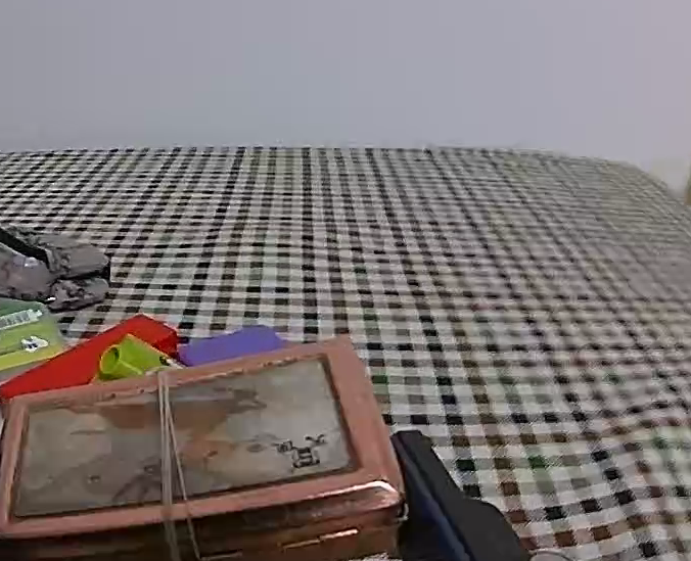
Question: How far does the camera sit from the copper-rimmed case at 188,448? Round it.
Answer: approximately 10 centimetres

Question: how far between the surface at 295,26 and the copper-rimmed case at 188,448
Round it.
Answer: approximately 44 centimetres

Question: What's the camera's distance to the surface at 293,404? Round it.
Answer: approximately 11 centimetres

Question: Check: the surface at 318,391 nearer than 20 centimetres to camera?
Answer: yes

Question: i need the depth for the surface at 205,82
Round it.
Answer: approximately 49 centimetres

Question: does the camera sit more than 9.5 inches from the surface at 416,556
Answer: no

